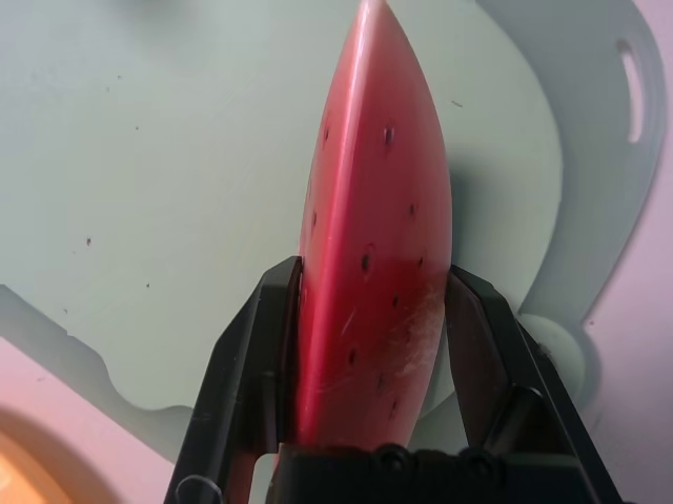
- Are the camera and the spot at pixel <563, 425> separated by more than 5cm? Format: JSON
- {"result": true}
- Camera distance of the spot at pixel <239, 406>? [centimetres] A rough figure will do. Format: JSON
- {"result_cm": 7}
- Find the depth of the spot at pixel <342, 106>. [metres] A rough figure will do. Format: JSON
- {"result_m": 0.07}
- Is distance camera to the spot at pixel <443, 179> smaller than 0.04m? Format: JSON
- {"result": false}
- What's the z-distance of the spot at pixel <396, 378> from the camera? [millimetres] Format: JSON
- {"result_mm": 103}
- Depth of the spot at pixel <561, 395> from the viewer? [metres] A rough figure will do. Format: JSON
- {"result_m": 0.08}
